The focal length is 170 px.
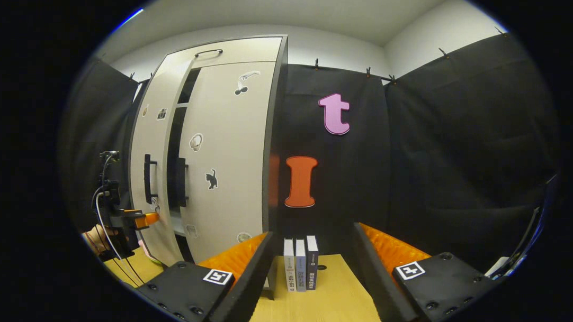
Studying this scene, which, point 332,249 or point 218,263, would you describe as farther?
point 332,249

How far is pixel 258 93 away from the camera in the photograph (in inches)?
16.87

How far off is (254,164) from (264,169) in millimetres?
30

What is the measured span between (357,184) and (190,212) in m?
0.927

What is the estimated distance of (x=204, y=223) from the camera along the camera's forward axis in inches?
16.06

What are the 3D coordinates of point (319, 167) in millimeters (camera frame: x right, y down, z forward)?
(195, 47, 1001)

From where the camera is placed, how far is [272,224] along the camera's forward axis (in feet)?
1.629

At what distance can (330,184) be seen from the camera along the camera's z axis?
989mm

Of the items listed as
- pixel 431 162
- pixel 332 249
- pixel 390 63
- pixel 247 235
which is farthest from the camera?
pixel 390 63

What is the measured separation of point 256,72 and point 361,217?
1067 millimetres

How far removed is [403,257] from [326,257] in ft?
3.343

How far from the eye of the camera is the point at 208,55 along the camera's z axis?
17.75 inches

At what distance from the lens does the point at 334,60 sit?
1.428 metres

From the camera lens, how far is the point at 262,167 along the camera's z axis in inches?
16.40

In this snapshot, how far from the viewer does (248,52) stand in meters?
0.446

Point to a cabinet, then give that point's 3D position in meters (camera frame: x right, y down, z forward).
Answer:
(222, 149), at (-0.168, -0.034, 0.421)

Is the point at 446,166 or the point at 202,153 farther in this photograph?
the point at 446,166

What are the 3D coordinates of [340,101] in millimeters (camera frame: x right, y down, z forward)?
(366, -471, 1057)
